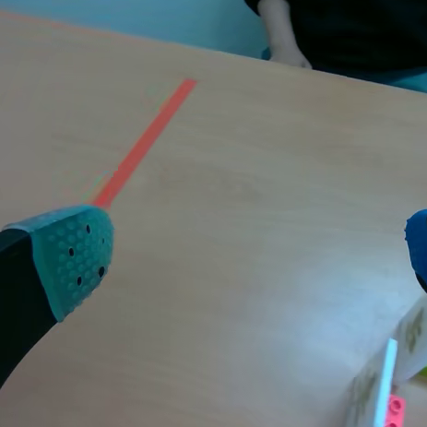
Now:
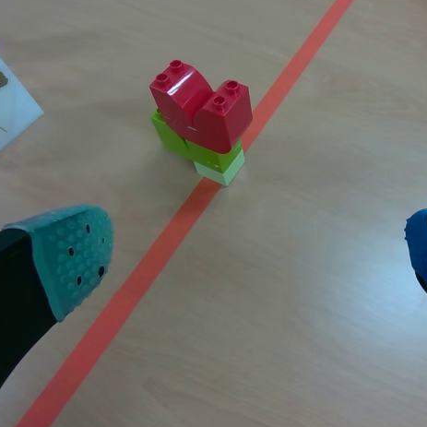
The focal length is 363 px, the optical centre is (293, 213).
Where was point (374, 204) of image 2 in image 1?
[202, 286]
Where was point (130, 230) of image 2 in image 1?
out of view
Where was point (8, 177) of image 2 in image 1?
out of view
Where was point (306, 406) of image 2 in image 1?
out of view
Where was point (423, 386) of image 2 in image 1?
out of view
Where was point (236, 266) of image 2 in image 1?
[59, 378]
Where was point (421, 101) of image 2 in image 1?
[245, 183]
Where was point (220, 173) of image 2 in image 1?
hidden
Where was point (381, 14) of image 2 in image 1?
[211, 107]
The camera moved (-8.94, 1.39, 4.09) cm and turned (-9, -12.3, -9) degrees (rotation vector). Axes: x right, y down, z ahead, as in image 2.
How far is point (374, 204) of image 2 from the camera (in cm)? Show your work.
In image 1: (202, 286)
Lens distortion: small
Without the rotation = (202, 286) rotated by (9, 12.3, 9) degrees = (277, 218)
Parallax in x = 277 - 374 = -97 px
Pixels from centre = 277 - 293 = -16 px
Depth = (focal length * move right - pixels from centre * move ahead) / parallax = (363 * (-8.94) - (-16) * 4.09) / (-97) = (-3245.22 - (-65.44)) / (-97) = -3179.78 / (-97) = 32.8 cm
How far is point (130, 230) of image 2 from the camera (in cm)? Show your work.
In image 1: out of view, so can't triangulate
Estimated depth: about 31.0 cm
